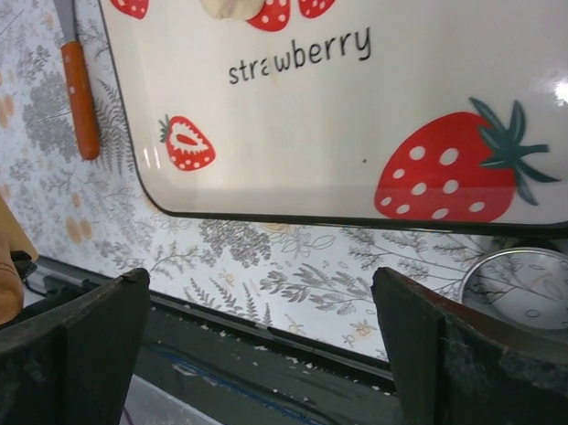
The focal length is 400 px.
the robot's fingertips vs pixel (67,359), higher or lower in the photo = Higher
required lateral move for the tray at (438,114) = Right
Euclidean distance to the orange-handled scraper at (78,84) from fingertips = 34.9 centimeters
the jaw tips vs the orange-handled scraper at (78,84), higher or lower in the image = Lower
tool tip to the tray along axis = 9.5 centimeters
